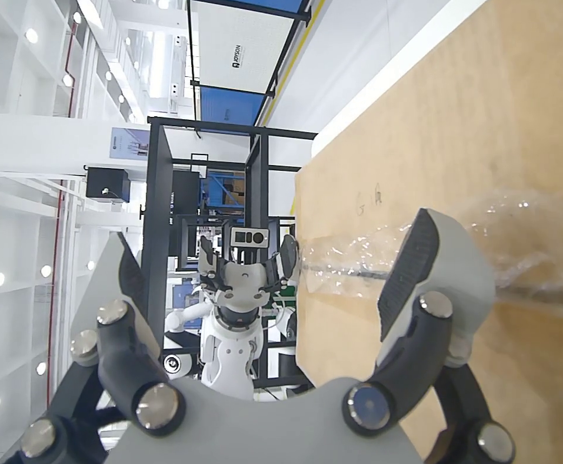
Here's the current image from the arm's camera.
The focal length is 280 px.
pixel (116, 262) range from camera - 10 centimeters
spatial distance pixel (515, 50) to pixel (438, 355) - 11 centimeters
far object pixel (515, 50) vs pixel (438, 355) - Pixel (515, 50)
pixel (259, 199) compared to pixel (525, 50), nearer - Pixel (525, 50)
